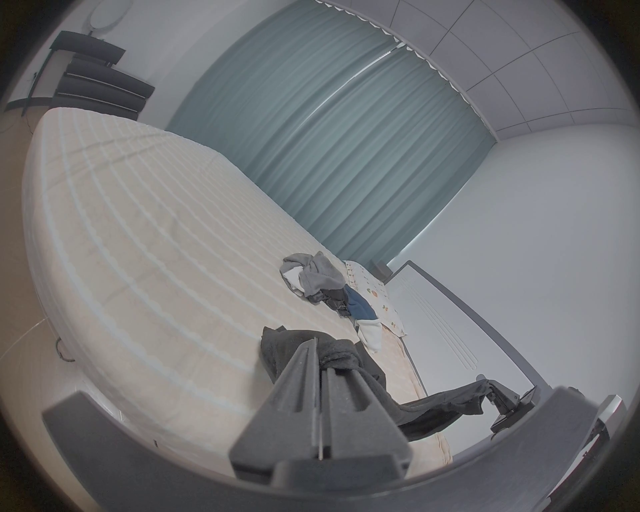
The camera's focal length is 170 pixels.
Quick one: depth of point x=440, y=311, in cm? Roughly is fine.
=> Around 87 cm.
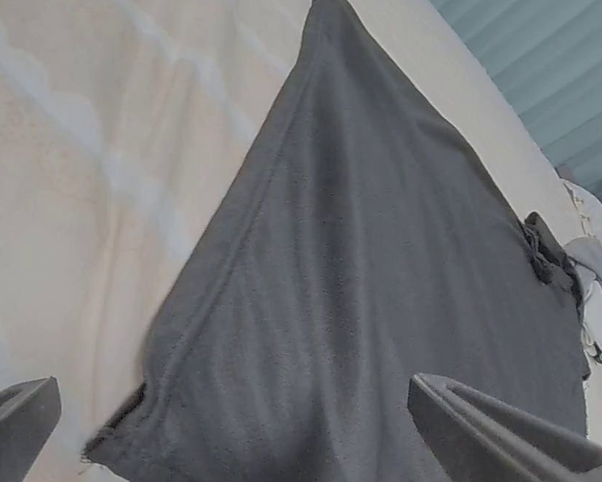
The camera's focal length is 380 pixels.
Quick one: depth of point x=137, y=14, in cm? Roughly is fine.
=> Around 16 cm.
